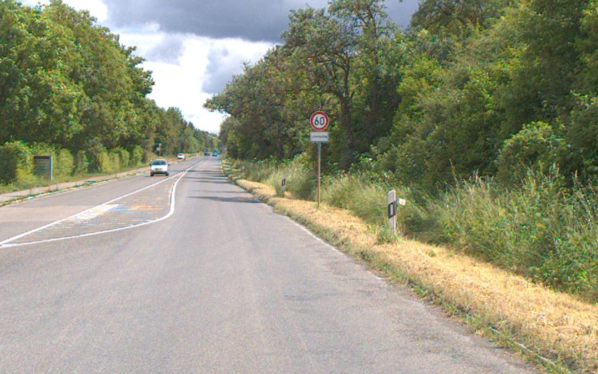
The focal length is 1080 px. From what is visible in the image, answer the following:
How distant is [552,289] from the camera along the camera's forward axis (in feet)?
43.8

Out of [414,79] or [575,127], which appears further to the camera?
[414,79]

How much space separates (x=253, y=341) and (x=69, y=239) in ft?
39.8

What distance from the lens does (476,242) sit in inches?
737

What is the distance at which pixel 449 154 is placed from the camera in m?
29.4

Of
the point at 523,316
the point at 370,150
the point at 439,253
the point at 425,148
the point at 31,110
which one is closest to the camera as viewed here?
the point at 523,316

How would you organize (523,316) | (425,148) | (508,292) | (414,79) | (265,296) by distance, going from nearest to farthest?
(523,316) → (508,292) → (265,296) → (425,148) → (414,79)

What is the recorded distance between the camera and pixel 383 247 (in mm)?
17287

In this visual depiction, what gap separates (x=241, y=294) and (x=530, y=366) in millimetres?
4826

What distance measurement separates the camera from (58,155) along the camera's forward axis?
76.6m

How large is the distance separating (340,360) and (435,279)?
16.2 ft

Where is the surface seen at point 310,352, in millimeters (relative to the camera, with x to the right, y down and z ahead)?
(86, 1294, 8898)

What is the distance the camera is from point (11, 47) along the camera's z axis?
183 ft

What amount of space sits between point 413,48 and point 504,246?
2716 centimetres

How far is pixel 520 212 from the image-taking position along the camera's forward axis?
17.6 m

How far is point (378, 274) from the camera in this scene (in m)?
15.5

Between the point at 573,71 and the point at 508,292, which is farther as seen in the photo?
the point at 573,71

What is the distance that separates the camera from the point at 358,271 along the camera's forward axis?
15847 mm

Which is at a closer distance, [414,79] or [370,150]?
[414,79]

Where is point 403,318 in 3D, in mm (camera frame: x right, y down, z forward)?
(1053, 1273, 11033)

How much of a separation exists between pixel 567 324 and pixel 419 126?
25.5 meters

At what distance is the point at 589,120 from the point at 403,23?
26010 millimetres

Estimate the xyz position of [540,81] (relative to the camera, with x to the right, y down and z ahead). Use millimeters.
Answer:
(5384, -2251, 24302)
